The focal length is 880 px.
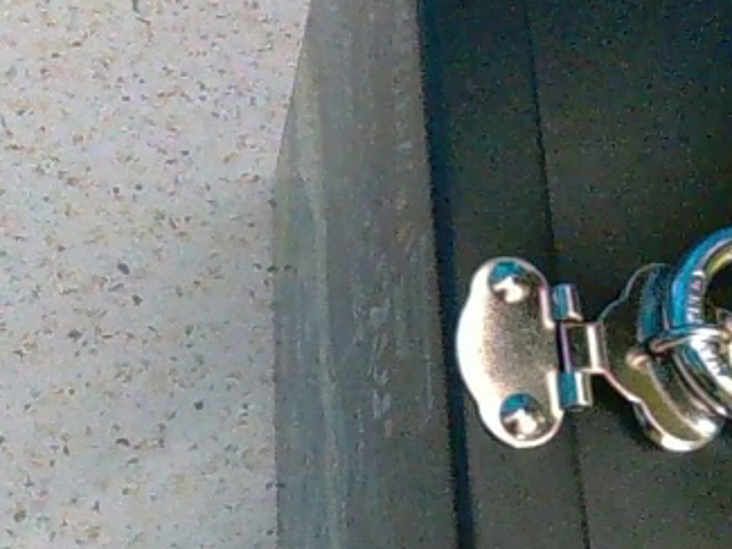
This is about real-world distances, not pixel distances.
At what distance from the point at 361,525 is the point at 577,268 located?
0.189ft

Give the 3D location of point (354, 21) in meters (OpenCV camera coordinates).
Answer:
(-0.002, -0.045, 0.161)

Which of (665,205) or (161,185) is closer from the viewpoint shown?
(665,205)

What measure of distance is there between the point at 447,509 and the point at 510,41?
0.202ft

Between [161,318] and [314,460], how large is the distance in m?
0.109

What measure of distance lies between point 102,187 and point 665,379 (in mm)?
234

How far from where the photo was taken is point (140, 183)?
29.9 cm

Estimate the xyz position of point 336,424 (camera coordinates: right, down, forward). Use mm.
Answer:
(-6, 28, 164)

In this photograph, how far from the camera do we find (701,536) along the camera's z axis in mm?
97

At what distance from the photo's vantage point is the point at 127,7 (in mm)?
325

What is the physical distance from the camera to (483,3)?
0.119m

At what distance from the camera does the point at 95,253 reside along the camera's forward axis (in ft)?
0.940

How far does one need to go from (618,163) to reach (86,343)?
20.3cm

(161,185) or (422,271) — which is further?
(161,185)

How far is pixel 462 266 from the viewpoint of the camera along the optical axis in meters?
0.103

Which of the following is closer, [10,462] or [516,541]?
[516,541]

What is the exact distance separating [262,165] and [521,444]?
228 millimetres

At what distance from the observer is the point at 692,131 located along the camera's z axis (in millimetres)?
119

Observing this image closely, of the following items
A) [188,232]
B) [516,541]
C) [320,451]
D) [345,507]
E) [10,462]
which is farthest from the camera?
[188,232]

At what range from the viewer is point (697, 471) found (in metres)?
0.099

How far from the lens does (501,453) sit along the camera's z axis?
0.094 meters

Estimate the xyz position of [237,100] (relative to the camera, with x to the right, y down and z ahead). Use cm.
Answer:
(-4.5, -6.1, 31.8)

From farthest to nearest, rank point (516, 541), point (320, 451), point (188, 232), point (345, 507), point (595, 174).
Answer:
point (188, 232)
point (320, 451)
point (345, 507)
point (595, 174)
point (516, 541)
